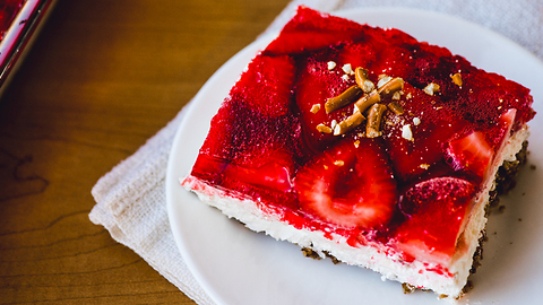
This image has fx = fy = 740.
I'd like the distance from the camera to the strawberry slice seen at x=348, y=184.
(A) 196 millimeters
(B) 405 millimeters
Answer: A
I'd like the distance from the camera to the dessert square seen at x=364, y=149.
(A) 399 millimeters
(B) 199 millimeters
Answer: B
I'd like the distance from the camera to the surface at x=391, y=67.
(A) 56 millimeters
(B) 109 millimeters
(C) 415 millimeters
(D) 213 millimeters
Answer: D
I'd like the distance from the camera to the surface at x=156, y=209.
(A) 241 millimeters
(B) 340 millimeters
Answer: A
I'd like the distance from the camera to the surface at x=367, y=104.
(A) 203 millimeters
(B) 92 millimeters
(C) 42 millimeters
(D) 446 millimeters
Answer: A
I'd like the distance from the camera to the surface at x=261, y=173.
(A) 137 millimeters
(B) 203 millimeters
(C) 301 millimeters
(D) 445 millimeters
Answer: B
